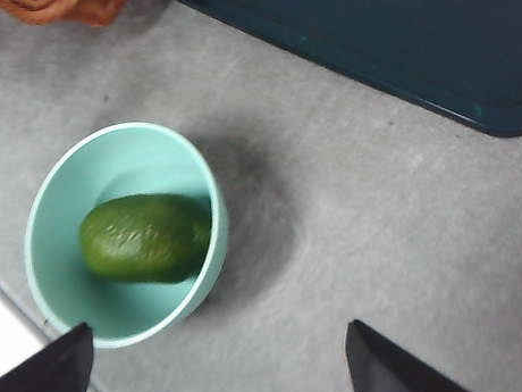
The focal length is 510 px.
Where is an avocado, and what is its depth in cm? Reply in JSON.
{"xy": [145, 238], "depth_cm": 26.4}
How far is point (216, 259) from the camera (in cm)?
25.9
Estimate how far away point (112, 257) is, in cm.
27.0
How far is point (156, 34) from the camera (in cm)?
36.2
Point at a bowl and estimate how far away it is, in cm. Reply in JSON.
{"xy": [60, 269], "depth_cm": 29.3}
